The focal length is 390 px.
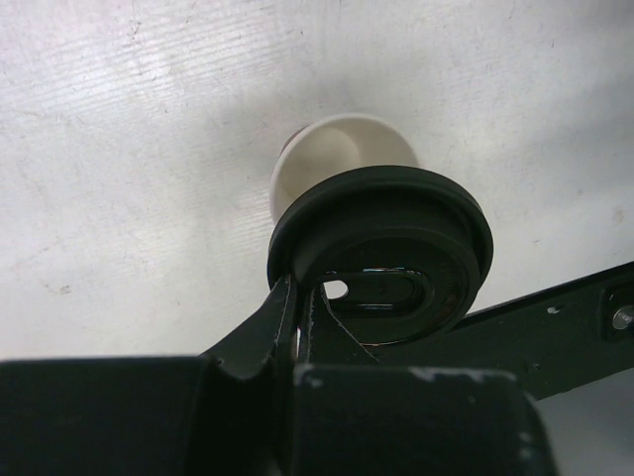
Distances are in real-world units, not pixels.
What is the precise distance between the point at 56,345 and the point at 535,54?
1.451 ft

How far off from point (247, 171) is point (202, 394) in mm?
266

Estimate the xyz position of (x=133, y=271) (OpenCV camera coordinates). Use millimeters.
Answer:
(-141, 22, 301)

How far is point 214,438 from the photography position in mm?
40

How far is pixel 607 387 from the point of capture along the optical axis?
46.9cm

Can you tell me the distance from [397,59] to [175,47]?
15.3 centimetres

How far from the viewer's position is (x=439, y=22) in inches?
10.82

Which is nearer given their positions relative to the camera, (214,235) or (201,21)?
(201,21)

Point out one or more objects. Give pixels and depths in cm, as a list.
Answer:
- lid [382, 248]: 13.2 cm

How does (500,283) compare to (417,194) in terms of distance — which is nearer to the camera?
(417,194)

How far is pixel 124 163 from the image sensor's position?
27.1 centimetres

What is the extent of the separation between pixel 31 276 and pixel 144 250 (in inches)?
3.32

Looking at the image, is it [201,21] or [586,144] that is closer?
[201,21]

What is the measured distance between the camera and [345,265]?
0.449 feet

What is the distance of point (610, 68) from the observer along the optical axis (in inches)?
12.24

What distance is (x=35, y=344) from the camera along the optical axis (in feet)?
1.01

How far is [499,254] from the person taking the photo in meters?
0.36

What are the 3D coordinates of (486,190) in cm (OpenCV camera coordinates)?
(14.7, -4.4, 33.2)
